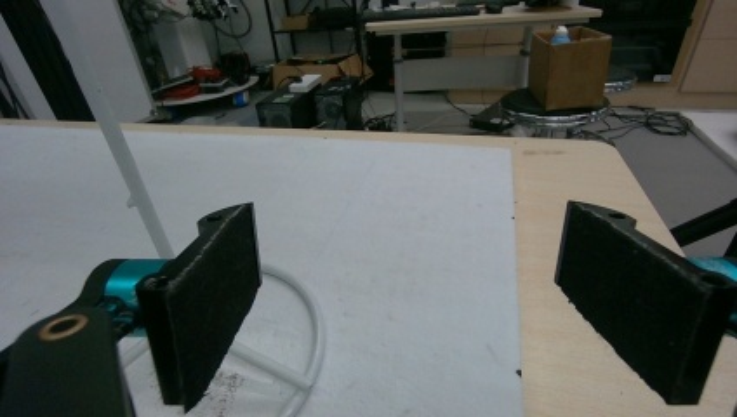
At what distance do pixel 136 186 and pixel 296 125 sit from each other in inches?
62.57

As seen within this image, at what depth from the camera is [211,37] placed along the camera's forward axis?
2.945 meters

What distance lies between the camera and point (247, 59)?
295.6 cm

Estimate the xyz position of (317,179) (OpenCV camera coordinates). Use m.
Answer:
(-0.045, -0.025, 0.338)

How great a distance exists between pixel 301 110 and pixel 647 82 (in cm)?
202.6

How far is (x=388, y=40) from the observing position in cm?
268.6

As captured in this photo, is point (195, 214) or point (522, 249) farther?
point (195, 214)

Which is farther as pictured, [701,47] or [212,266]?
[701,47]

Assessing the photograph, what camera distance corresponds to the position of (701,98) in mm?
2116

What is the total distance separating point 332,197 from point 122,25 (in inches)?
103.57

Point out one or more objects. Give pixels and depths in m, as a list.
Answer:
- cardboard box [569, 66]: 1.005 m

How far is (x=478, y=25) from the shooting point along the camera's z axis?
128.6 centimetres

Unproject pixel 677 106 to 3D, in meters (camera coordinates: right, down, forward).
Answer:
(1.792, -0.586, 2.174)

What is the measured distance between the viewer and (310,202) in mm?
306

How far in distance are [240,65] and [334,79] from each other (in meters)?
1.310

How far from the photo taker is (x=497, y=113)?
7.159ft

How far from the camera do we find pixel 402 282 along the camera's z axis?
221 millimetres

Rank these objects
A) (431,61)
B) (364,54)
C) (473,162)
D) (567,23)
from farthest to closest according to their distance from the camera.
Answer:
(364,54), (431,61), (567,23), (473,162)
